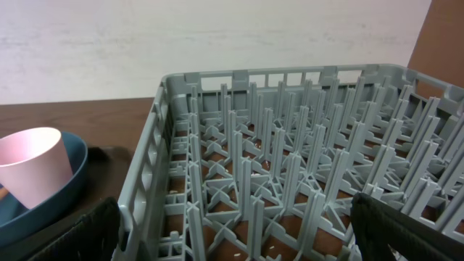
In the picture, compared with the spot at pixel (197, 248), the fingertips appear higher.
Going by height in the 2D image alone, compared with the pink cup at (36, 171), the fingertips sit lower.
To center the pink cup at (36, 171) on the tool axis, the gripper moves 21.1 cm to the left and 7.6 cm down.
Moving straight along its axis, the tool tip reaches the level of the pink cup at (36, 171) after 13.8 cm.
